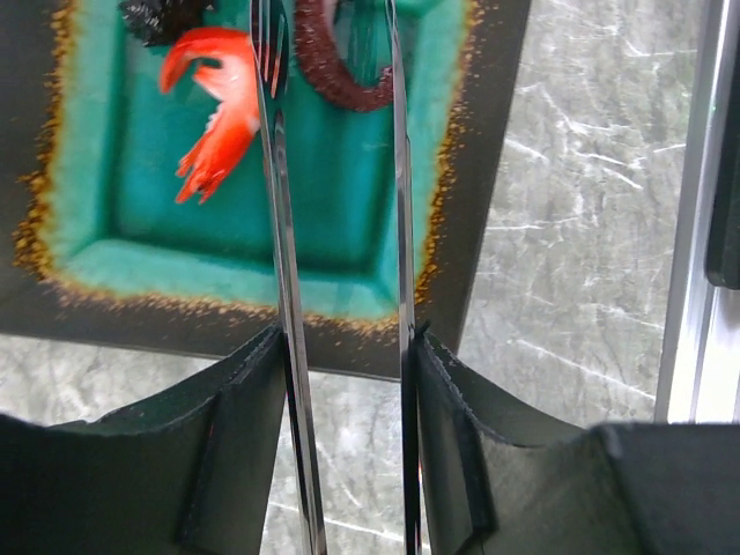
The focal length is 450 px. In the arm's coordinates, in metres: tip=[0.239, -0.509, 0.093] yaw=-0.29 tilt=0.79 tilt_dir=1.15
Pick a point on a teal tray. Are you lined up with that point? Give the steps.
Teal tray: at (150, 273)
Going straight down, the gripper lands at: (339, 306)
Gap right in the picture ≈ -0.083 m
Gap up in the picture ≈ 0.016 m
Picture right, in the arm's axes = (cos(yaw), sin(yaw)) = (cos(-0.29), sin(-0.29)) = (0.958, -0.286)
Picture up, in the arm's axes = (-sin(yaw), cos(yaw)) = (0.286, 0.958)
Move = gap right × picture right + gap up × picture up = -0.083 × (0.958, -0.286) + 0.016 × (0.286, 0.958) = (-0.075, 0.039) m
Target = tip + move = (0.239, -0.509) + (-0.075, 0.039) = (0.164, -0.470) m
Distance to move = √((-0.075)² + 0.039²) = 0.085 m
Lined up (within 0.02 m)? 0.085 ≥ 0.02, so no
